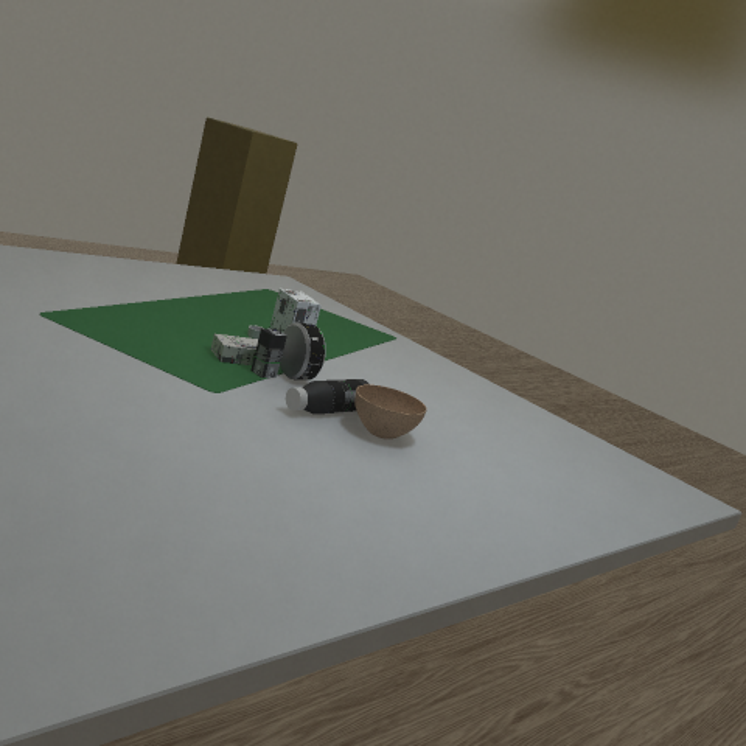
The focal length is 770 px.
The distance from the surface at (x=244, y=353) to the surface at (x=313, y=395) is 18.7 cm.
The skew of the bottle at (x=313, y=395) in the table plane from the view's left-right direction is 46 deg.
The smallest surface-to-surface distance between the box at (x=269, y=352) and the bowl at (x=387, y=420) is 14.8 cm.
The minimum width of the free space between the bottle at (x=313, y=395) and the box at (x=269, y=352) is 9.7 cm.
